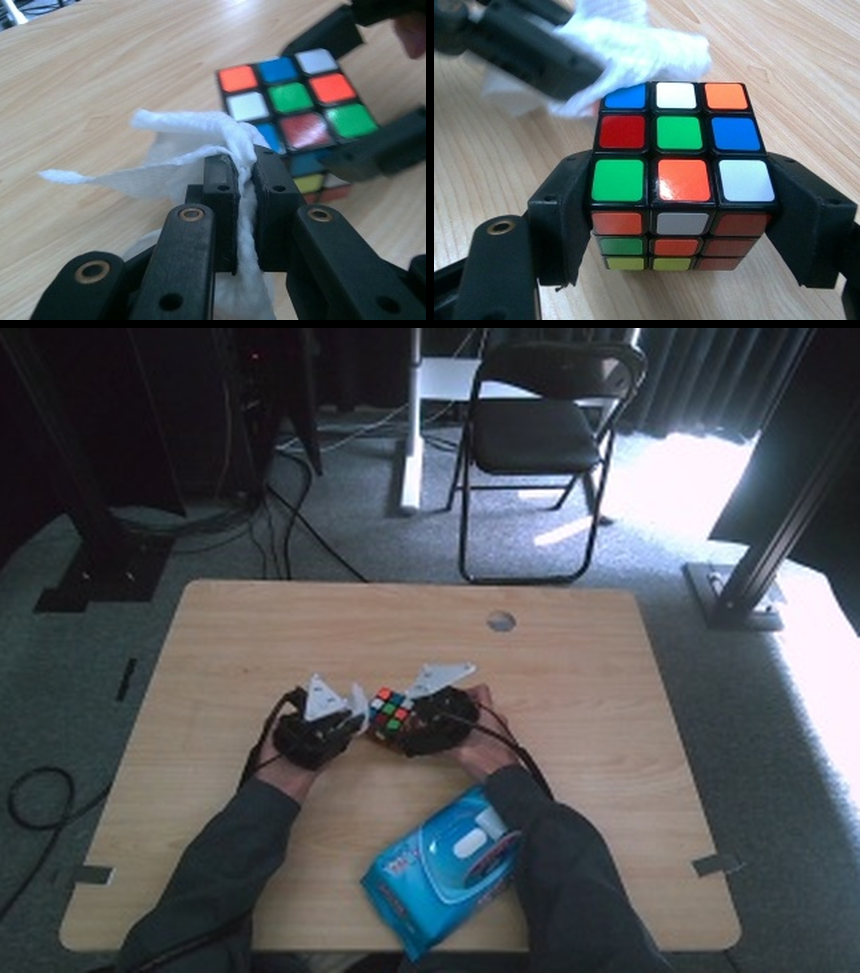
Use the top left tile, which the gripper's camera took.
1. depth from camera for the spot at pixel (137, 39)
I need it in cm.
The spot at pixel (137, 39) sits about 28.0 cm away.
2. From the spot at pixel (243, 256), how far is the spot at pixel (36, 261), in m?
It comes to 0.138 m.
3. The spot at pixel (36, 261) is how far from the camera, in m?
0.159 m, roughly.
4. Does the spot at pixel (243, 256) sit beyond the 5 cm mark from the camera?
Yes
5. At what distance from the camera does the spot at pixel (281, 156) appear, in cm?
The camera is 11.3 cm from the spot at pixel (281, 156).
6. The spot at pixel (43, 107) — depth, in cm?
I'd say 23.1 cm.
